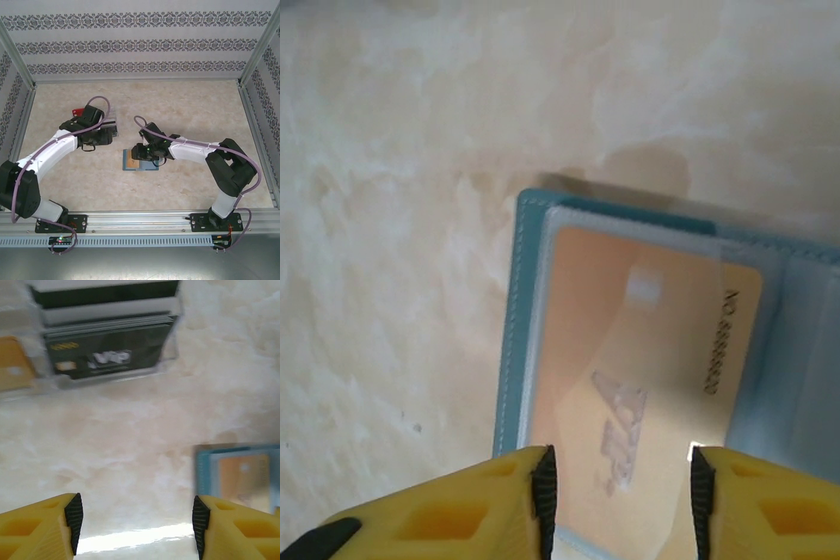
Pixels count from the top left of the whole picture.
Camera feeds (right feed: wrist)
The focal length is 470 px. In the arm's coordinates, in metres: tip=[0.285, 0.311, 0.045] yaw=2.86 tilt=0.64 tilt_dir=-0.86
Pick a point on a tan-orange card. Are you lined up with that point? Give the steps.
Tan-orange card: pixel (635, 357)
Spot straight below the gripper: (677, 426)
Gap right in the image ~ -0.011 m
Gap up in the image ~ 0.017 m
Image right, in the arm's axes = (cos(yaw), sin(yaw)) = (cos(2.86), sin(2.86)) = (-0.961, 0.278)
Image up, in the arm's axes = (-sin(yaw), cos(yaw)) = (-0.278, -0.961)
Move = gap right * image right + gap up * image up = -0.011 * (-0.961, 0.278) + 0.017 * (-0.278, -0.961) = (0.006, -0.019) m
Target = tip + move = (0.285, 0.311) + (0.006, -0.019) = (0.291, 0.292) m
Distance to move = sqrt(0.006**2 + (-0.019)**2) = 0.01992 m
Lined up (within 0.02 m)? 0.01992 < 0.02, so yes
